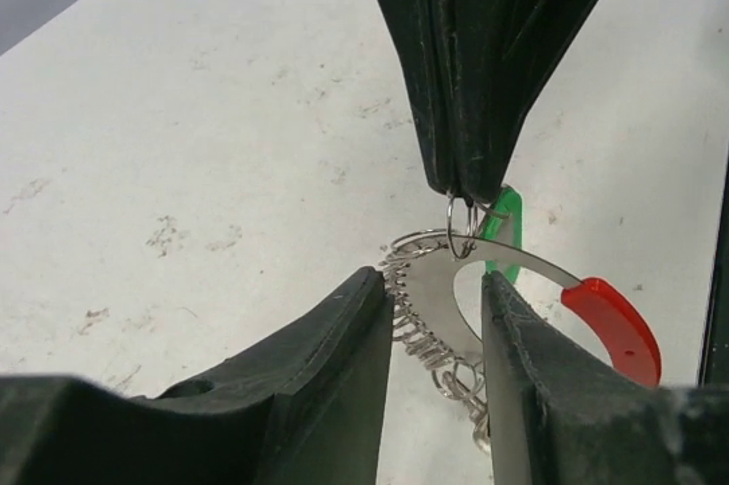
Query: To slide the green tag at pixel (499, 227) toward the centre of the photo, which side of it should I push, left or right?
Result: right
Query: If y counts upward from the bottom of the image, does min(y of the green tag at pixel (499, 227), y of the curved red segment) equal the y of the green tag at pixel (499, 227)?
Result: no
